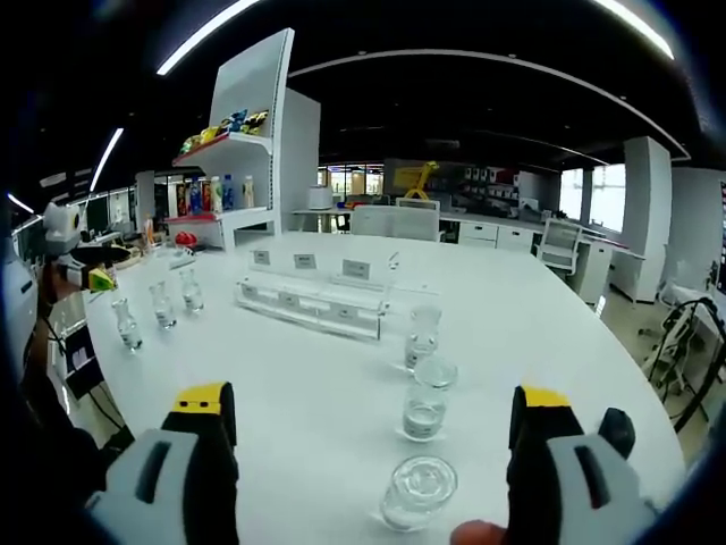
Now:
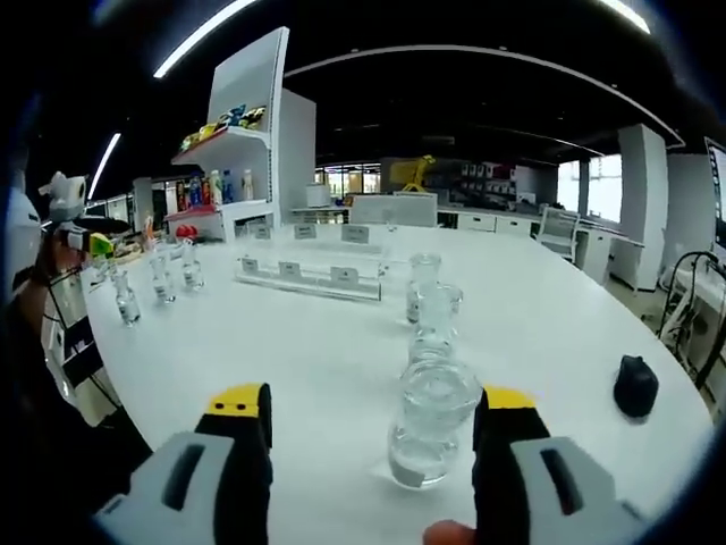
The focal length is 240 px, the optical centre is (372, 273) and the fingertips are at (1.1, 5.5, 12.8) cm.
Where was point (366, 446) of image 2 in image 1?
[362, 492]
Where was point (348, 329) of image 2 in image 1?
[347, 372]
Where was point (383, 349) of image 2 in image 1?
[381, 394]
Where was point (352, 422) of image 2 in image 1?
[350, 470]
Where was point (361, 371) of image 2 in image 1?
[359, 419]
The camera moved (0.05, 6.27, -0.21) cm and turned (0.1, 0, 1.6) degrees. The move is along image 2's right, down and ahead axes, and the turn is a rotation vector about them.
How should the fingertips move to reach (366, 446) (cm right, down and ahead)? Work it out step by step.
Same point in image 1: (362, 492)
Lens distortion: too large to triangulate
Depth by eye ≈ 14.8 cm
Right of the camera ≈ -0.4 cm
Down from the camera ≈ 13.2 cm
Offset = (right, down, depth) - fingertips = (-0.4, 13.2, 14.8) - (1.1, 5.5, 12.8) = (-1.5, 7.7, 2.0) cm
Is that point where the fingertips would close? no
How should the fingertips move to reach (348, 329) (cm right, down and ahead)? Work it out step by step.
Same point in image 1: (347, 372)
Lens distortion: too large to triangulate
Depth by eye ≈ 31.2 cm
Right of the camera ≈ -3.2 cm
Down from the camera ≈ 7.5 cm
Offset = (right, down, depth) - fingertips = (-3.2, 7.5, 31.2) - (1.1, 5.5, 12.8) = (-4.3, 2.0, 18.4) cm
Is that point where the fingertips would close? no
